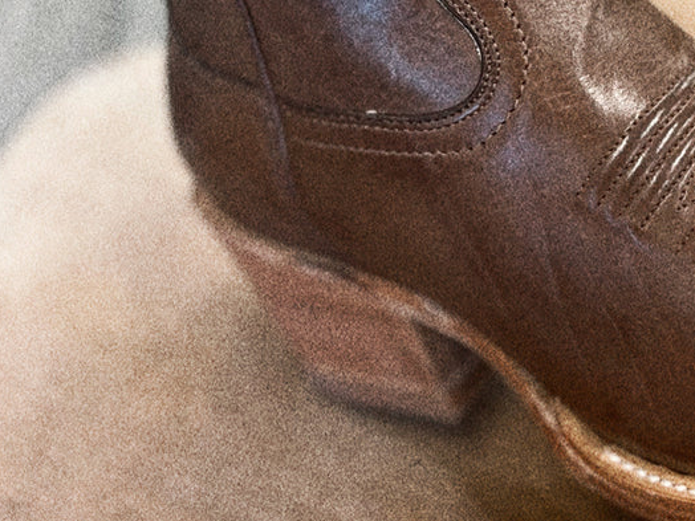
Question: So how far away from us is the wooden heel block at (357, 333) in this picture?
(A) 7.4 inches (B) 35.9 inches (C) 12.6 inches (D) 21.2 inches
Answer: (D) 21.2 inches

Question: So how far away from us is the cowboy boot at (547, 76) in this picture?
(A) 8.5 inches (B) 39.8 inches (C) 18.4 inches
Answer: (C) 18.4 inches

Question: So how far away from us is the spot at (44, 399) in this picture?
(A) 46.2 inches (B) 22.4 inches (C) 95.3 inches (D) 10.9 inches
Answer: (B) 22.4 inches

